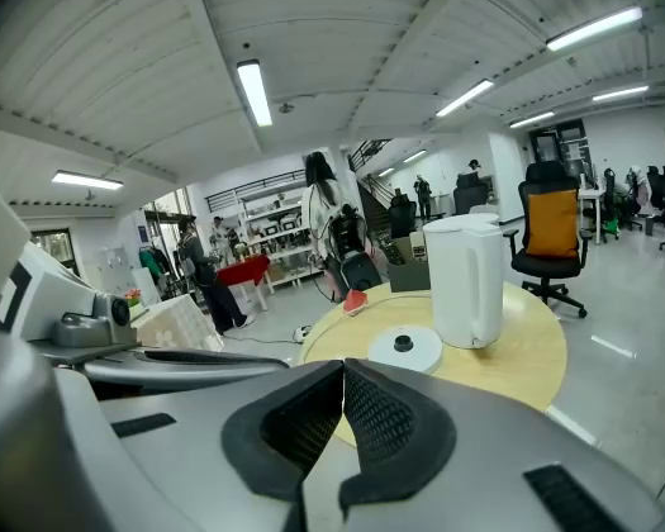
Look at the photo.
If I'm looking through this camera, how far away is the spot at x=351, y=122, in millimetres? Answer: 3159 mm
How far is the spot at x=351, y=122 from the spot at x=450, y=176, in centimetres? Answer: 278.3 cm
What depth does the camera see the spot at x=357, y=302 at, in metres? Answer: 0.546 m
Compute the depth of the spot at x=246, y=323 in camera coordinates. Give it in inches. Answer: 94.2 in
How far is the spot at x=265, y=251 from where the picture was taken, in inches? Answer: 133.3 in
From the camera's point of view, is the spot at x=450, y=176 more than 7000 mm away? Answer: no
